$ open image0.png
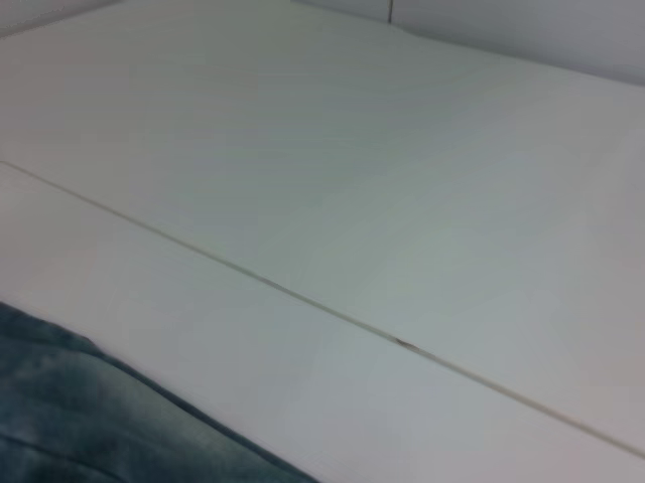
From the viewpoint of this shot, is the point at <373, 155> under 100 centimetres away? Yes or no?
yes
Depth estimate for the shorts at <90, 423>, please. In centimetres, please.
around 32.8 centimetres
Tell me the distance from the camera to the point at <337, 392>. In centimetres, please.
around 35.2 centimetres
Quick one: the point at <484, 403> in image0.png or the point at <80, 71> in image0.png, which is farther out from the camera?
the point at <80, 71> in image0.png
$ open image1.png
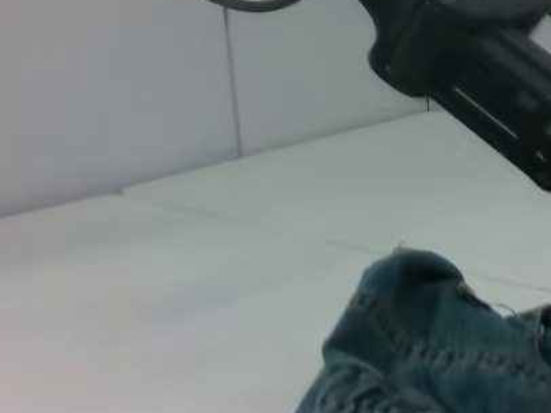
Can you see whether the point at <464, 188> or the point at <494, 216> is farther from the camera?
the point at <464, 188>
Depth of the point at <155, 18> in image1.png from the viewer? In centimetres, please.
around 90.3 centimetres
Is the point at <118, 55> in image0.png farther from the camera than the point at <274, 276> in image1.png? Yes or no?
yes
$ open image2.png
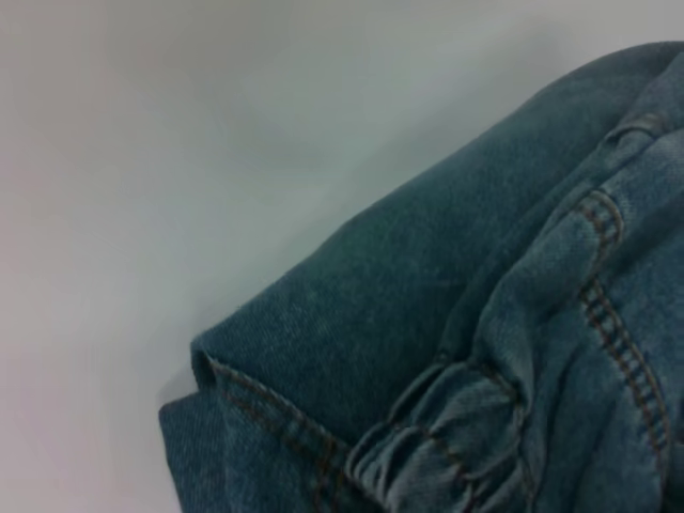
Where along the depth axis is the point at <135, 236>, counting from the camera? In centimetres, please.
around 18.0 centimetres
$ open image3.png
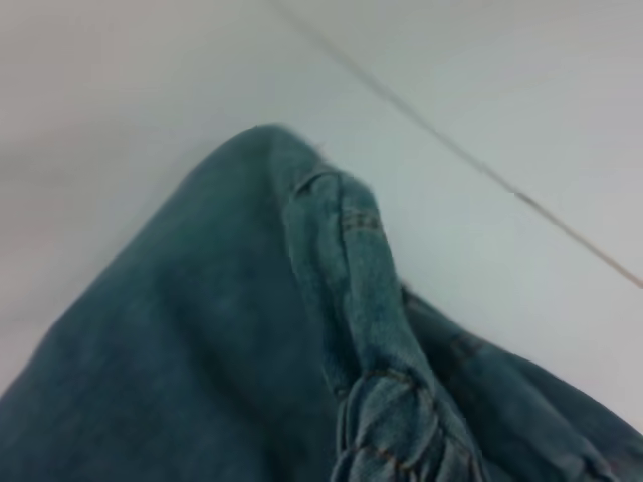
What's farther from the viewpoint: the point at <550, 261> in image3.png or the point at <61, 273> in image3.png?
the point at <550, 261> in image3.png
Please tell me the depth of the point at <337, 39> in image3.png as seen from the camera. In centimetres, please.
around 43.3 centimetres
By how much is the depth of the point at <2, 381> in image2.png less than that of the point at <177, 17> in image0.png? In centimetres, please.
75.9 centimetres
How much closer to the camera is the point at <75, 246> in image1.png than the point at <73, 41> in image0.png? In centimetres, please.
10.8 centimetres
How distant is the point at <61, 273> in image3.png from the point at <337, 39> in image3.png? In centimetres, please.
around 25.2 centimetres
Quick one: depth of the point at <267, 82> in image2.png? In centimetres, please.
around 21.2 centimetres
